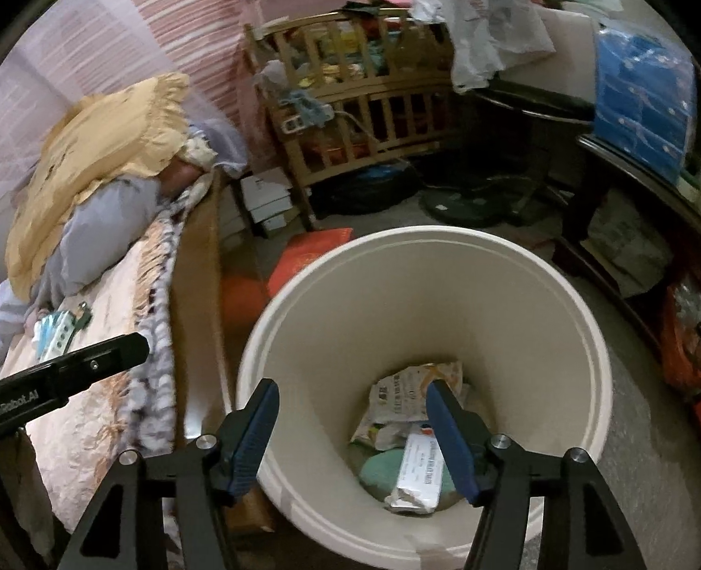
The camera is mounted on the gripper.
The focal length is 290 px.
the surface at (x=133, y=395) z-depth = 0.167 m.
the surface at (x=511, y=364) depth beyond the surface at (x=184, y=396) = 0.083 m.
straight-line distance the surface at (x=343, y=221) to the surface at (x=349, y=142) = 0.318 m.
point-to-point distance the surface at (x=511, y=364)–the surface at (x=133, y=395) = 0.364 m.
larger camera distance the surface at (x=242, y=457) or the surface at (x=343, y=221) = The surface at (x=343, y=221).
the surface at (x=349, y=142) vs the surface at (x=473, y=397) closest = The surface at (x=473, y=397).
